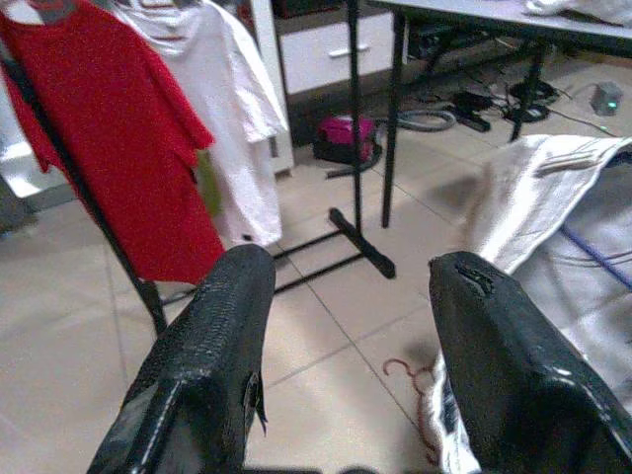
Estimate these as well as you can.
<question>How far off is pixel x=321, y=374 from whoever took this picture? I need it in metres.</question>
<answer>About 0.931 m.</answer>
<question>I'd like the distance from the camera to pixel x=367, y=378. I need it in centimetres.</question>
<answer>About 91.6 cm.</answer>
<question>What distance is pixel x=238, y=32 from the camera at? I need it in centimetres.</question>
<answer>About 70.0 cm.</answer>
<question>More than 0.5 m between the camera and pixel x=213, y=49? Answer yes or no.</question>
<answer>Yes.</answer>
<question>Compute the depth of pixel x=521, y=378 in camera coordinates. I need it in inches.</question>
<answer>About 2.5 in.</answer>
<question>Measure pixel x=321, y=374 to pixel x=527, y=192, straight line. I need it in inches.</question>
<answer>About 28.6 in.</answer>
